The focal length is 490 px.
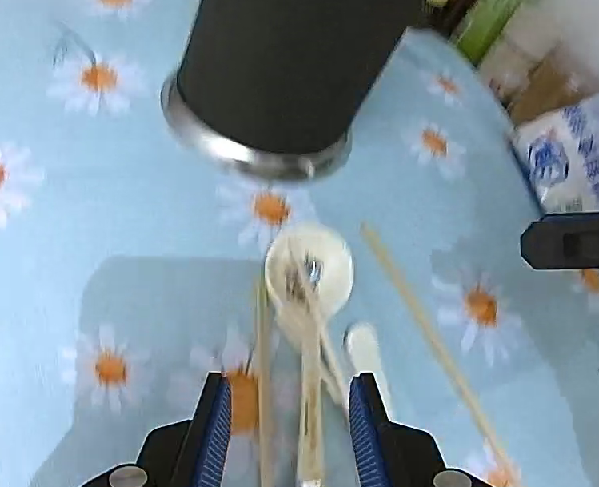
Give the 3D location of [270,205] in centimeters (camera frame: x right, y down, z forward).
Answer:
(-1.5, -2.0, 25.9)

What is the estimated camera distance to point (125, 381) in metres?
0.180

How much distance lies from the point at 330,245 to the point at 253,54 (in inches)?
3.82

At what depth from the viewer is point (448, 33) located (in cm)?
47.1

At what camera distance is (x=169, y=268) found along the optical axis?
21.6 cm

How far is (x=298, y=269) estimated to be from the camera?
0.229 metres

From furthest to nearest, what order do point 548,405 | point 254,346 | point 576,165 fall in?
point 576,165 > point 548,405 > point 254,346

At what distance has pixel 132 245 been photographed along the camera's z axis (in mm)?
216

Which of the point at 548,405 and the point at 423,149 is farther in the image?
the point at 423,149

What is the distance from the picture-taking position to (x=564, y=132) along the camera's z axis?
351 millimetres

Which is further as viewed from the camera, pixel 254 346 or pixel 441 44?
pixel 441 44

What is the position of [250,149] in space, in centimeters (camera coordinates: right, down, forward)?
(-2.6, -5.0, 26.0)

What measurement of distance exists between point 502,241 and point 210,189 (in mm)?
196

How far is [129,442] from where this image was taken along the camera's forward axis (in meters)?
0.167

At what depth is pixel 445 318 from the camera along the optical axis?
25.8 centimetres

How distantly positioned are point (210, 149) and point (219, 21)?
71mm

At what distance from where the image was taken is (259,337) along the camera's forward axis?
0.213 m

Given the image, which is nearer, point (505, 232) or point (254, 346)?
point (254, 346)

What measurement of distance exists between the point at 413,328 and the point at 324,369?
0.060 m

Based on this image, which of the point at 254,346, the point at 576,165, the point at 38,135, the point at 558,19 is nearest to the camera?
the point at 254,346

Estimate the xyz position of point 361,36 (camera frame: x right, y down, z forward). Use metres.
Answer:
(0.028, -0.094, 0.210)

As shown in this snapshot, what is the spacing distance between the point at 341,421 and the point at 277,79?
158 mm

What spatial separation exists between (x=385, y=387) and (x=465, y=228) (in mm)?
135
